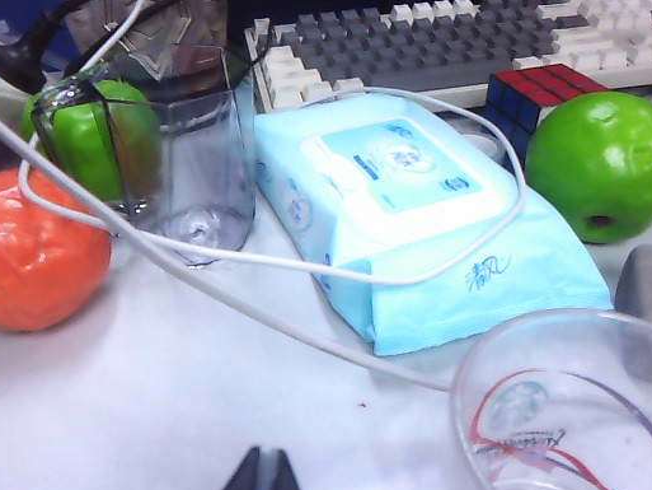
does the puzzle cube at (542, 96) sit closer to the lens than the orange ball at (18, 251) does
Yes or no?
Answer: No
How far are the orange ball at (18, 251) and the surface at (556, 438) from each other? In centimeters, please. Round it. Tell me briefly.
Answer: Approximately 23 cm.
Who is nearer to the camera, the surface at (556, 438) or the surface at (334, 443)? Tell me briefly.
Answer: Closer: the surface at (556, 438)
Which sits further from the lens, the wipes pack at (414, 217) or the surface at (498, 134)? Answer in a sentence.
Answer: The farther one is the surface at (498, 134).
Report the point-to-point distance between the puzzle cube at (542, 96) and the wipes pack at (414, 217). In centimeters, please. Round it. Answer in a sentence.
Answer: The distance is about 14 cm.
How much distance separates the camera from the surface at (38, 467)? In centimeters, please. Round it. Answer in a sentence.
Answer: The depth is 23 cm.
